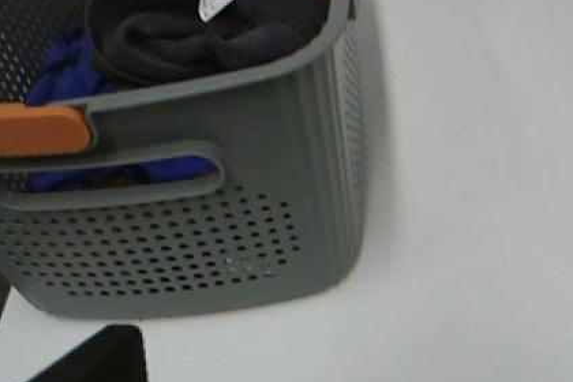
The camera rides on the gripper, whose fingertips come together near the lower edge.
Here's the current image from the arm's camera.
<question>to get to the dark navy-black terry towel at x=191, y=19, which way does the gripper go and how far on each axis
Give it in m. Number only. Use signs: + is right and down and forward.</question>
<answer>-0.119, -0.018, 0.394</answer>
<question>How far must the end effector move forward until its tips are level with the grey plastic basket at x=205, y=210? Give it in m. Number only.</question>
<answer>0.243</answer>
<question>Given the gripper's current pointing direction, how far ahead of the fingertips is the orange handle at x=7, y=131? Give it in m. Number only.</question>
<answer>0.194</answer>
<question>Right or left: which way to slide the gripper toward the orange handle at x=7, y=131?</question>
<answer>left</answer>
